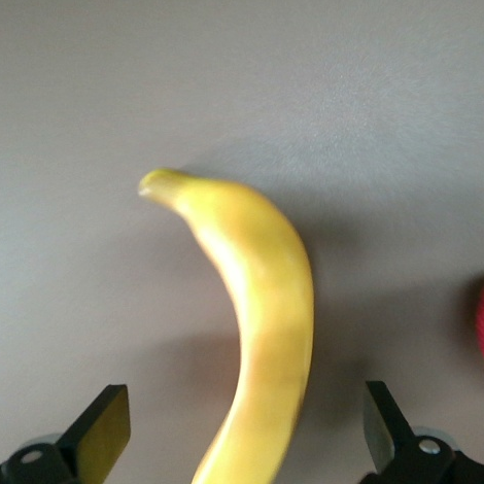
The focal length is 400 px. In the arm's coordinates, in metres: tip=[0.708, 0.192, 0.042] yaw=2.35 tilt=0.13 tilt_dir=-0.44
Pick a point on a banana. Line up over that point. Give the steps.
Banana: pixel (253, 246)
Spot straight below the gripper: (253, 381)
Error right in the picture ≈ 0.000 m
Error up in the picture ≈ 0.059 m
Picture right, in the arm's axes = (cos(yaw), sin(yaw)) = (cos(2.35), sin(2.35)) = (-0.703, 0.711)
Picture up, in the arm's axes = (-sin(yaw), cos(yaw)) = (-0.711, -0.703)
Move = error right × picture right + error up × picture up = 0.000 × (-0.703, 0.711) + 0.059 × (-0.711, -0.703) = (-0.042, -0.041) m
New position = tip + move = (0.708, 0.192) + (-0.042, -0.041) = (0.666, 0.151) m
Distance to move = √((-0.042)² + (-0.041)²) = 0.059 m
Already lined up (within 0.02 m)? 0.059 ≥ 0.02, so no
